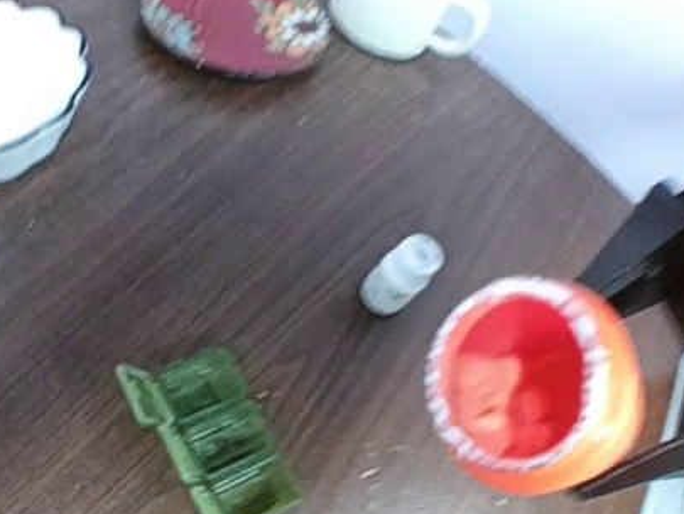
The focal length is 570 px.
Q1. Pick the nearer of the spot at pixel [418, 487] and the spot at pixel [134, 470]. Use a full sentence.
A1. Comparing the spot at pixel [418, 487] with the spot at pixel [134, 470], the nearer to the camera is the spot at pixel [134, 470].

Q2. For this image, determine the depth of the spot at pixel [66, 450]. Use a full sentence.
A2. From the lens, the spot at pixel [66, 450] is about 243 mm away.

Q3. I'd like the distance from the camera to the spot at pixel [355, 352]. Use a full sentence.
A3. The spot at pixel [355, 352] appears at a camera distance of 333 mm.

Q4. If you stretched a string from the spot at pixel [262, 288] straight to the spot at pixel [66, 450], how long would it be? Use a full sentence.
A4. Taking depth into account, the spot at pixel [262, 288] and the spot at pixel [66, 450] are 145 mm apart.

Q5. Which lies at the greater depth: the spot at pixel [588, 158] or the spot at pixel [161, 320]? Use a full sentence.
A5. From the camera's viewpoint, the farther of the spot at pixel [588, 158] and the spot at pixel [161, 320] is the spot at pixel [588, 158].

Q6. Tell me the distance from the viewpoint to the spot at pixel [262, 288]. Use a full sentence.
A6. The spot at pixel [262, 288] is at a depth of 332 mm.

